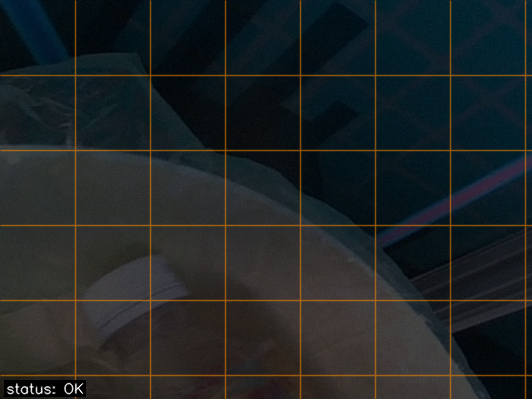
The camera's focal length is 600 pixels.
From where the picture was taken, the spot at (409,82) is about 12 inches away.
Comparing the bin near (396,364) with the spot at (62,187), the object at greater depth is the bin near (396,364).
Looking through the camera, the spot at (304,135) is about 13 inches away.
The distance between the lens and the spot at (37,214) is 6 inches.
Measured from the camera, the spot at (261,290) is 8 inches away.
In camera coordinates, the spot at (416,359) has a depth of 8 inches.
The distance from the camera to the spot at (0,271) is 6 inches.
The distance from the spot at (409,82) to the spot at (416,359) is 6 inches.
